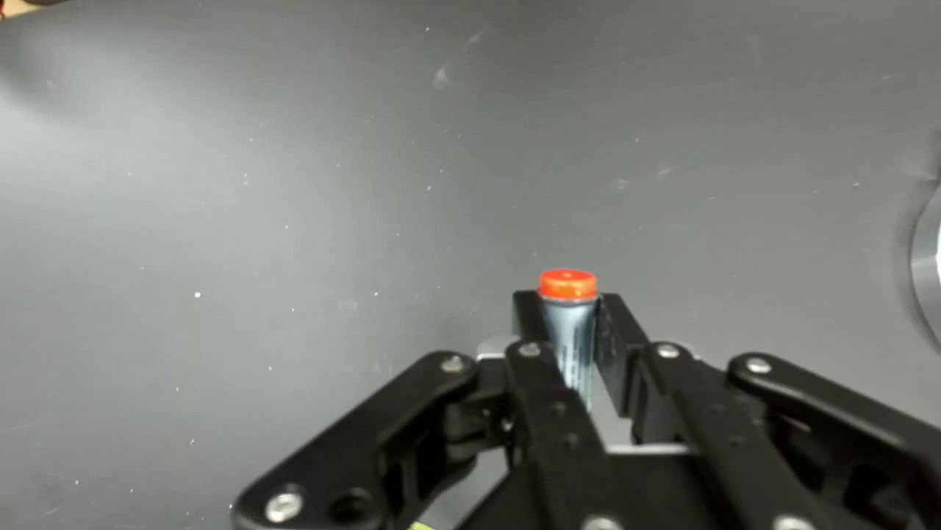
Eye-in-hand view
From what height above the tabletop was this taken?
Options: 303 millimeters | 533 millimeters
303 millimeters
